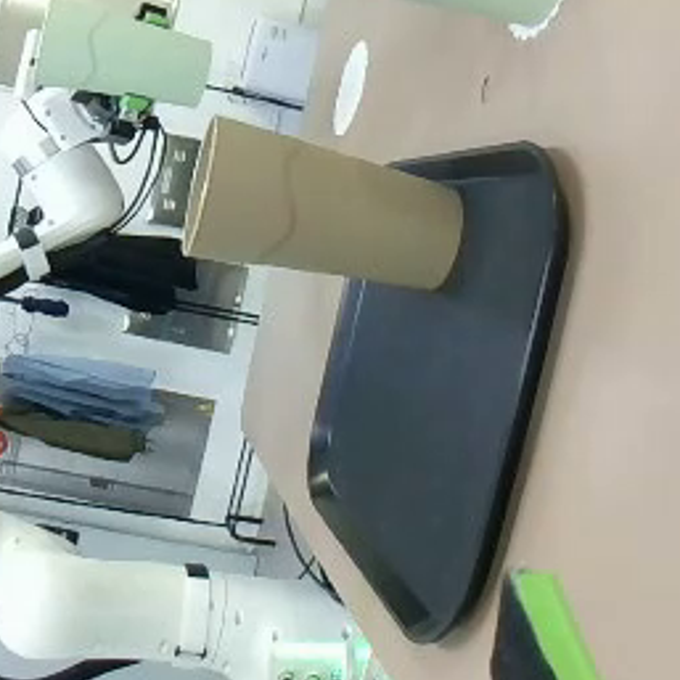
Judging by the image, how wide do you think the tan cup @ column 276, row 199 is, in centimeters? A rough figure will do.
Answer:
7
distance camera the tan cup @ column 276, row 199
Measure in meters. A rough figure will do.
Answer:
0.53
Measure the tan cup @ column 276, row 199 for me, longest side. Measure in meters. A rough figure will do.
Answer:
0.16
